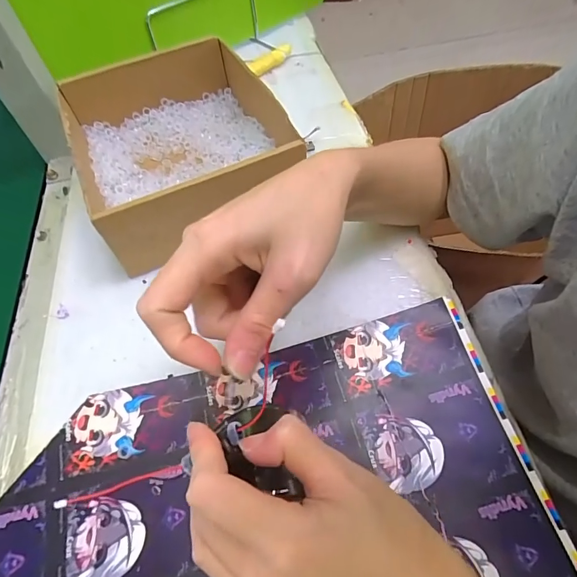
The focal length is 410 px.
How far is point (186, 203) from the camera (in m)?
0.347
